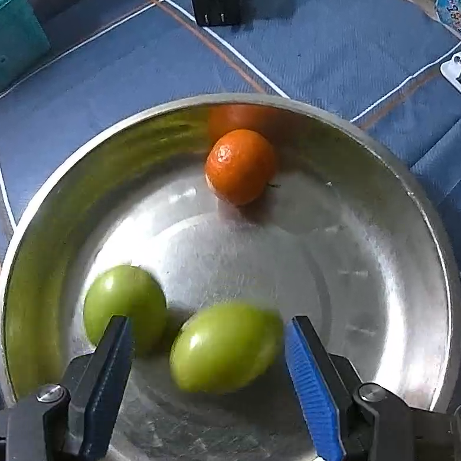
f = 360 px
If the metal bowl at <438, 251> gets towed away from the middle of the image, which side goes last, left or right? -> Left.
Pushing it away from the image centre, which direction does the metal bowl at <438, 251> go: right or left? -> Right.
